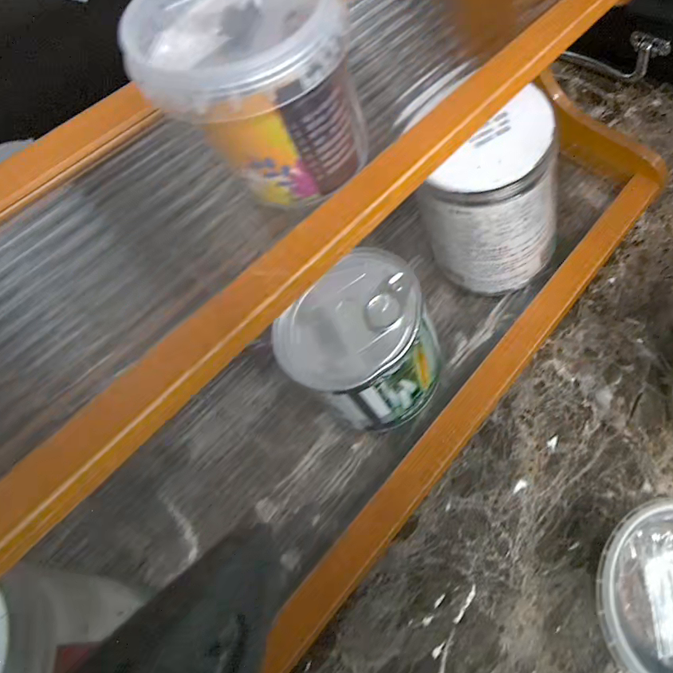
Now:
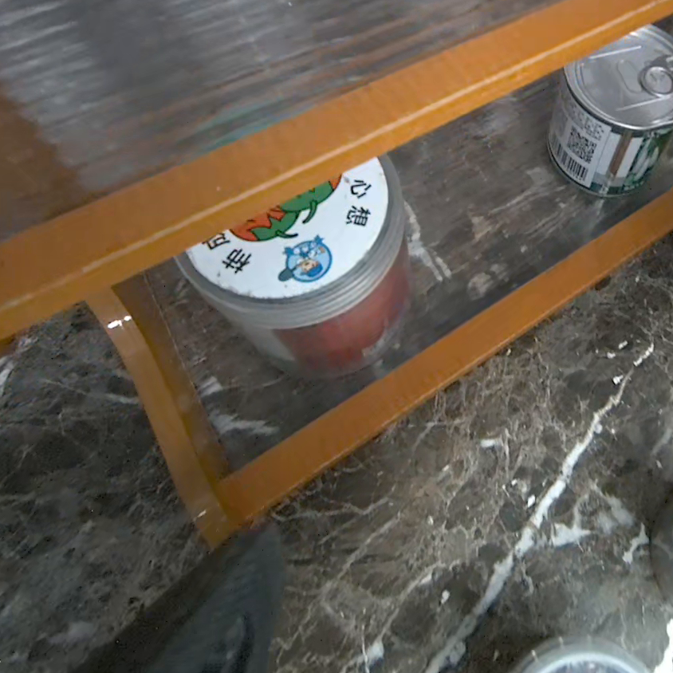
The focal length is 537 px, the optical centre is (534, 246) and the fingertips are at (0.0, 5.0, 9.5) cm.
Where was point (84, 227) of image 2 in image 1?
out of view
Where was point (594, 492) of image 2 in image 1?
out of view
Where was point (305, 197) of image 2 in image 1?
out of view
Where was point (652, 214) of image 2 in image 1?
[439, 433]
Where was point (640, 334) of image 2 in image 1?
[458, 578]
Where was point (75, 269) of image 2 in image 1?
out of view
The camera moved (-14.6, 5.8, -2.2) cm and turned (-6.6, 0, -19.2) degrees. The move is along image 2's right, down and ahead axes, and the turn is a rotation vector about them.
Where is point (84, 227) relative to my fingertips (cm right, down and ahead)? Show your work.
In image 1: out of view, so can't triangulate
Depth by eye ≈ 13.1 cm
Right of the camera = (x − centre x) × depth ÷ focal length = (84 − 534) × 13.1 ÷ 537 = -11.0 cm
Down from the camera = (y − centre y) × depth ÷ focal length = (227 − 246) × 13.1 ÷ 537 = -0.5 cm
From the fingertips = (right, down, depth) − fingertips = (-11.0, -0.5, 13.1) − (0.0, 5.0, 9.5) = (-11.0, -5.5, 3.6) cm
If I closed now, would that point be between the fingertips? no
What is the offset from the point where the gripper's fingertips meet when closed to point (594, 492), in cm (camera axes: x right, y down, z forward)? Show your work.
In image 1: out of view, so can't triangulate
Depth by eye ≈ 27.3 cm
Right of the camera ≈ 3.0 cm
Down from the camera ≈ 11.7 cm
From the fingertips = (right, down, depth) − fingertips = (3.0, 11.7, 27.3) − (0.0, 5.0, 9.5) = (3.0, 6.7, 17.8) cm
If I closed now, would that point be between the fingertips? no
